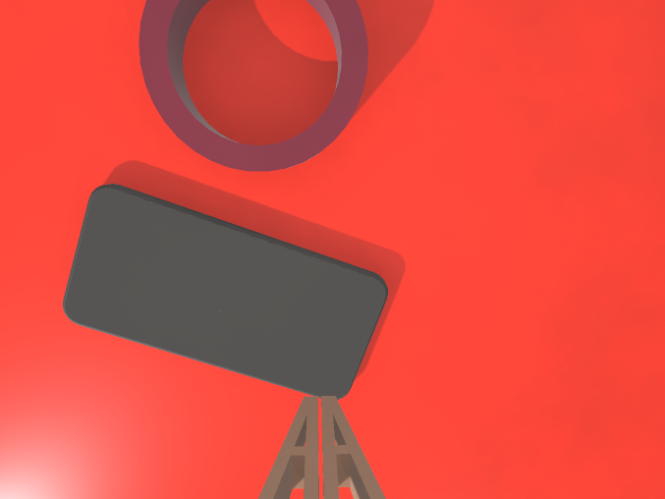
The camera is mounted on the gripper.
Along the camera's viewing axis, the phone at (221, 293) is 22 cm out.
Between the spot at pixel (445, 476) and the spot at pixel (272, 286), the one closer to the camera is the spot at pixel (272, 286).
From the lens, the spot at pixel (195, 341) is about 23 cm away.
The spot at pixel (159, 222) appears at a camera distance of 21 cm.
